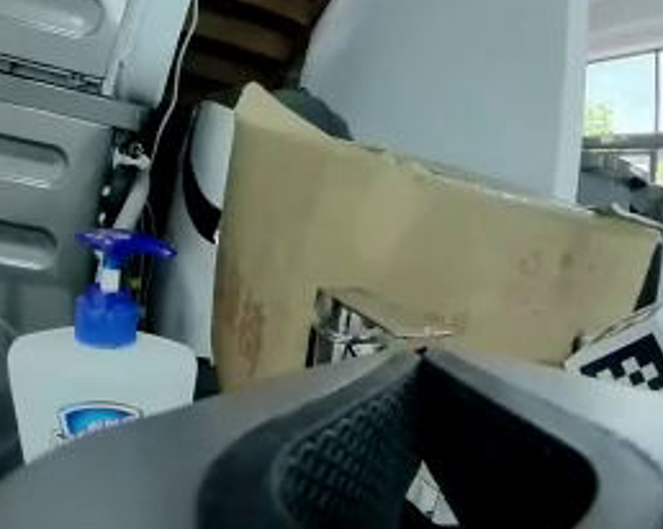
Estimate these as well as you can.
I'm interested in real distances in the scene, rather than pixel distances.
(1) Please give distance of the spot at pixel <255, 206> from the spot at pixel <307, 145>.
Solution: about 6 in
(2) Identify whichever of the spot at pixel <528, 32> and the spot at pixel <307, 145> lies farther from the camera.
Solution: the spot at pixel <528, 32>
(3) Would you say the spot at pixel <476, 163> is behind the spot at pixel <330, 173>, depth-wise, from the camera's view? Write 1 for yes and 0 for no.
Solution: 1
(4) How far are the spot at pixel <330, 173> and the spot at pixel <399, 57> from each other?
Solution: about 47 in
